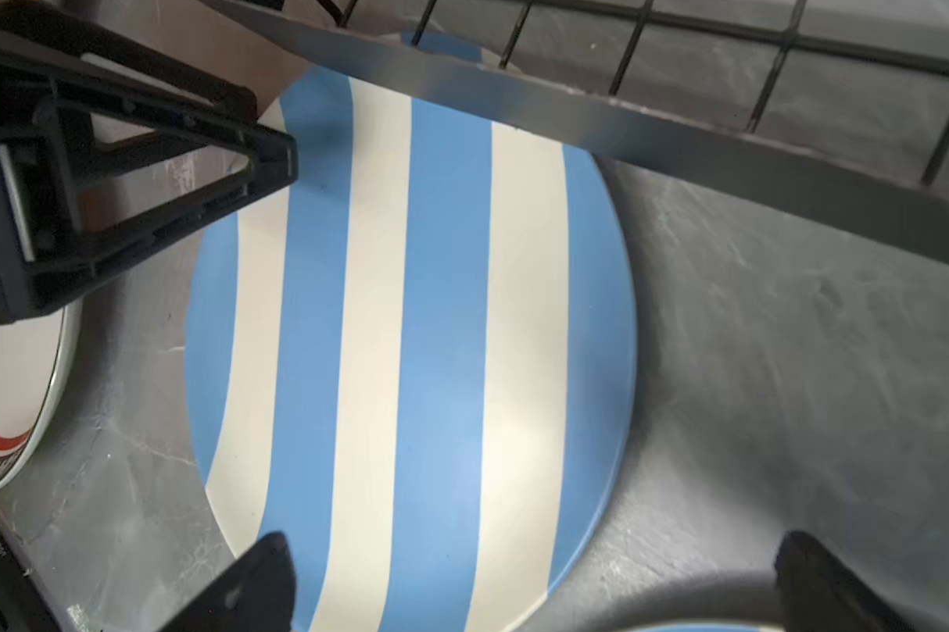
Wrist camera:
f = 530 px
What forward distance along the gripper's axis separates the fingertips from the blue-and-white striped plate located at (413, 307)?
~105 mm

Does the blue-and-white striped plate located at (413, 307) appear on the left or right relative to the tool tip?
Left

